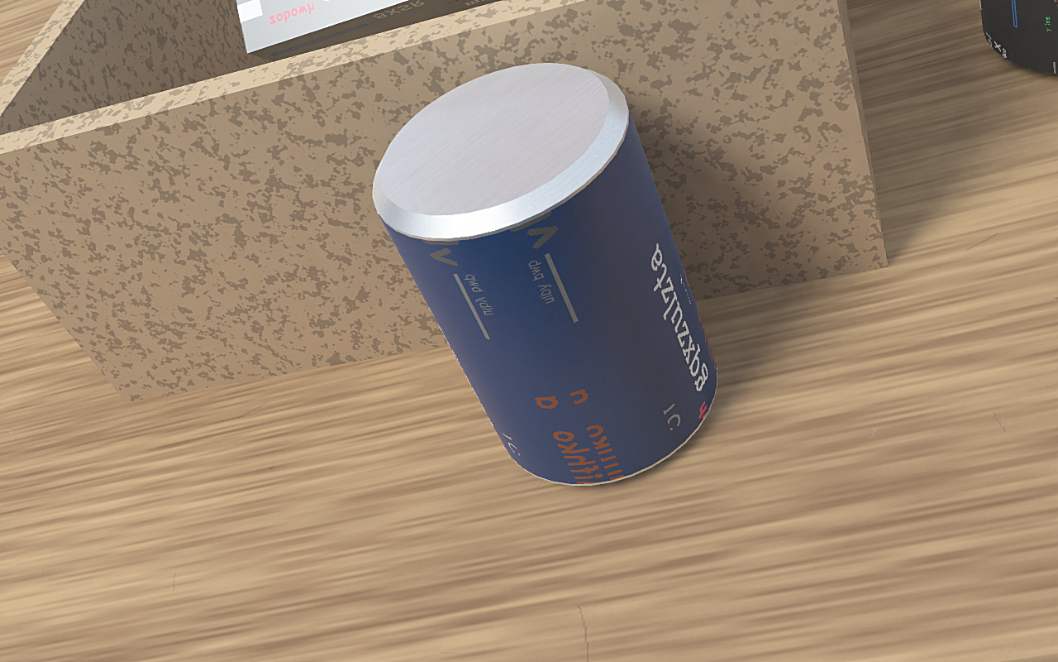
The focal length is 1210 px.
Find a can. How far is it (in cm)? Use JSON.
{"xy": [551, 270], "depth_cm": 31.1}
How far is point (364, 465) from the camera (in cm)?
41.4
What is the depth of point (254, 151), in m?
0.391
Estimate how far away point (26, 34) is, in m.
0.844
